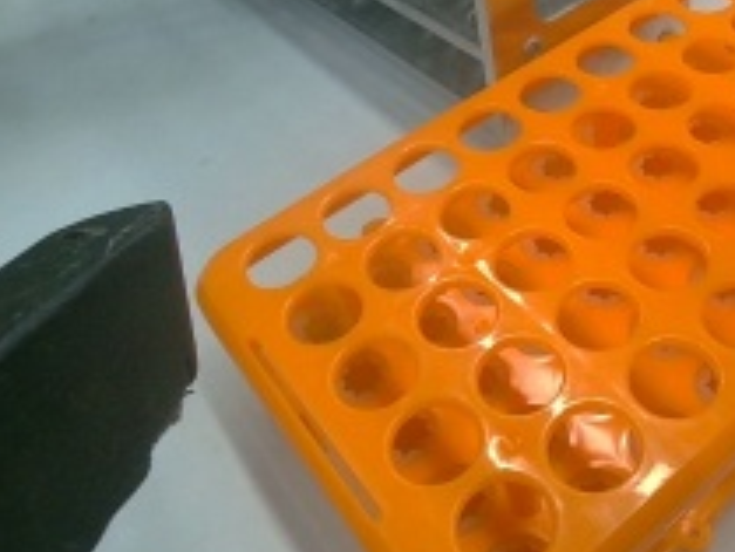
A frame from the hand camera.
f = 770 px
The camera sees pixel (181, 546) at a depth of 21.2 cm.
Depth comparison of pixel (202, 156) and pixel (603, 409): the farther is pixel (202, 156).
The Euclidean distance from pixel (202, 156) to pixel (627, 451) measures 22.2 cm.
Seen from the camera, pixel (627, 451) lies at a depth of 14.6 cm.
